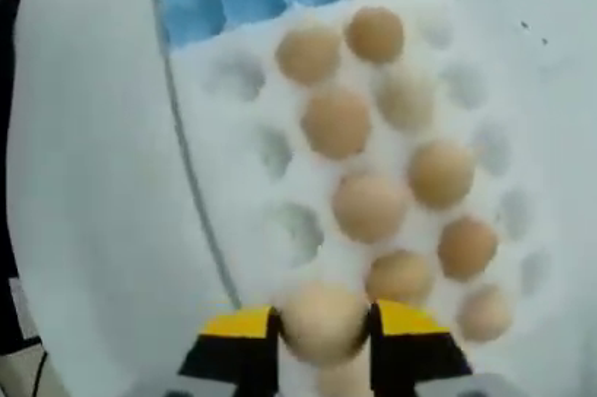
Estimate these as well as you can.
What's the grasp width for the smooth tan egg at (x=371, y=203)? Give it in inches.
1.7 inches.

What depth does the camera see the smooth tan egg at (x=371, y=203) at? Give it in inches.
6.6 inches.

